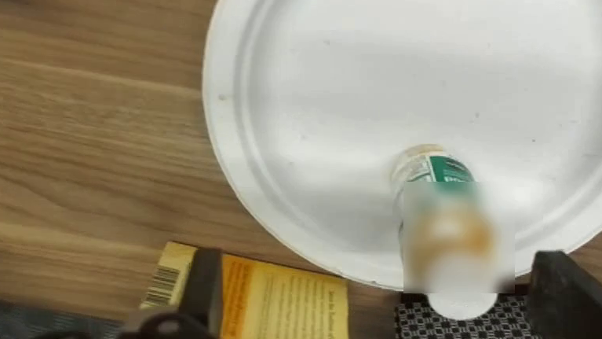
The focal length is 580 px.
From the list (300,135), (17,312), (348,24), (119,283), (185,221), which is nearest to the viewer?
(348,24)

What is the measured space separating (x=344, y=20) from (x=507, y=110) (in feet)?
0.302

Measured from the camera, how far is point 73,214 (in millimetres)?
336

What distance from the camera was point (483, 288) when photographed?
22.6 cm

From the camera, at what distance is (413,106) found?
0.960 ft

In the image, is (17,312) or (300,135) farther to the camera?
(17,312)

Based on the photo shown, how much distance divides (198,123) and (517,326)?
200 millimetres

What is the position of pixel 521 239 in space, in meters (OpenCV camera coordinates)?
(0.114, 0.037, 0.305)

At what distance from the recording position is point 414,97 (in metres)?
0.290

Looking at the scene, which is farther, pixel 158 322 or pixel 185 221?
pixel 185 221

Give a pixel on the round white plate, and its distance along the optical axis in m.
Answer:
[439,22], 0.272 m

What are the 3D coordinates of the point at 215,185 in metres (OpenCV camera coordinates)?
(-0.048, 0.009, 0.321)

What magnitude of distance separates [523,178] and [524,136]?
0.080 feet

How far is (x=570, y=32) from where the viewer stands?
0.271 metres

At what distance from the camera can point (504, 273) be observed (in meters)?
0.311

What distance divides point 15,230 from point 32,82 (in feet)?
0.333

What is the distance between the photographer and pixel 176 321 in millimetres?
114

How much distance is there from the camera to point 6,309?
55.6 centimetres
